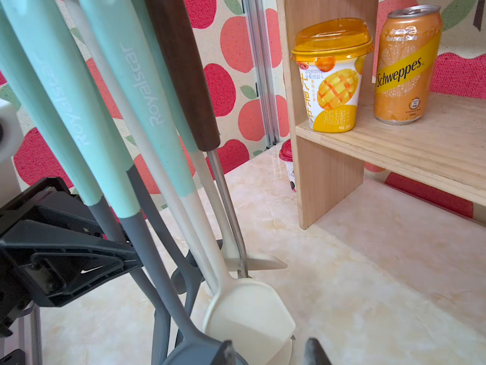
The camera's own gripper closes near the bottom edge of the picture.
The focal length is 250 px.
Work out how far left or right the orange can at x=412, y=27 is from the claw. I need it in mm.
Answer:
156 right
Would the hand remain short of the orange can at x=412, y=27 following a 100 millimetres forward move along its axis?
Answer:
Yep
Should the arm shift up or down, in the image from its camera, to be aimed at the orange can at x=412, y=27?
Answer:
up
